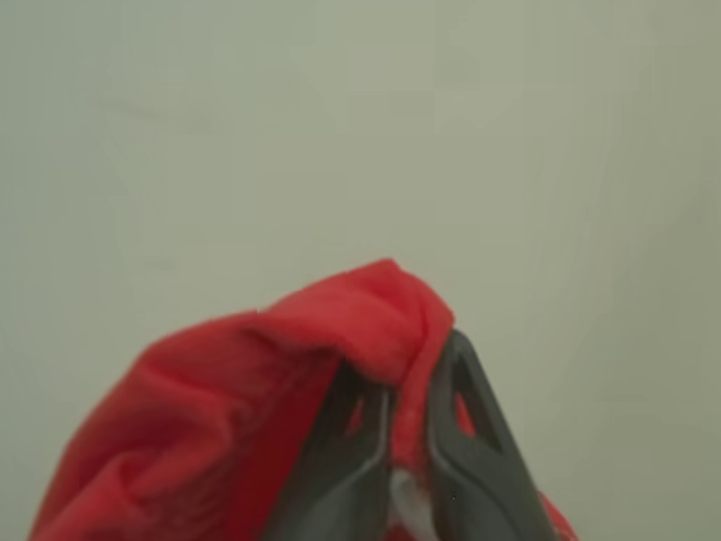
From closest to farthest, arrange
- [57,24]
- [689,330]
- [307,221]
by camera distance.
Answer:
1. [57,24]
2. [307,221]
3. [689,330]

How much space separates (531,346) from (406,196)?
162 millimetres

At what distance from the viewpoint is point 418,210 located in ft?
1.582

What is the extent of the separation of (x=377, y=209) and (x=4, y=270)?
0.770 feet

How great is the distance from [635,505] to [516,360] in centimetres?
22.7

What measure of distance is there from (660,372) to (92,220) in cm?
47.7

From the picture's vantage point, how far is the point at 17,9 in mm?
410

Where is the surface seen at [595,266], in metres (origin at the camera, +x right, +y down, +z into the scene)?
(0.189, -0.004, 0.536)

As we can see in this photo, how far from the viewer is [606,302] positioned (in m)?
0.550

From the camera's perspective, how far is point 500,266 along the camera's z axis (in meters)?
0.507

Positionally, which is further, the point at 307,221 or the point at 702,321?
the point at 702,321

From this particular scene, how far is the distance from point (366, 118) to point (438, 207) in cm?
7.8

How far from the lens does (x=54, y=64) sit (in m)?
0.421

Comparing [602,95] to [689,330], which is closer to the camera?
[602,95]

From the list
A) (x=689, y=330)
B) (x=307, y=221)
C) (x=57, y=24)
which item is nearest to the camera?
(x=57, y=24)

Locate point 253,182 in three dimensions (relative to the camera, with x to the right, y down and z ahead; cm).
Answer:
(-6.8, -5.6, 46.0)

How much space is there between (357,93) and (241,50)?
0.075m

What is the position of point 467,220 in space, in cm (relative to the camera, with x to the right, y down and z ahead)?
(7.7, -3.6, 49.2)

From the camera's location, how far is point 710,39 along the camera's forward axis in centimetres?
53.3

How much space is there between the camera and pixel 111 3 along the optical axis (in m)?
0.417

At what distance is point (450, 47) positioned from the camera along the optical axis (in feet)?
1.520

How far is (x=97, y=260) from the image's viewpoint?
1.490ft

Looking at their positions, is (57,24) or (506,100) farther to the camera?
(506,100)
